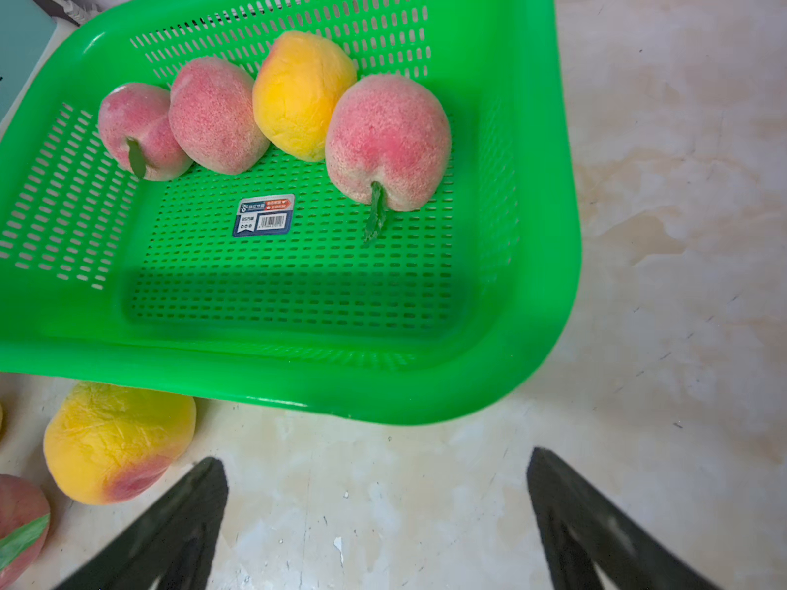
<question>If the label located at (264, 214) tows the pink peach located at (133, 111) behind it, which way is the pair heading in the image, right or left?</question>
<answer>right</answer>
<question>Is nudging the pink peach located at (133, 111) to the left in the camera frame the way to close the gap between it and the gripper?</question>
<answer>no</answer>
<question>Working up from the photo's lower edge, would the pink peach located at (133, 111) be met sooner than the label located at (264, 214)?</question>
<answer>no</answer>
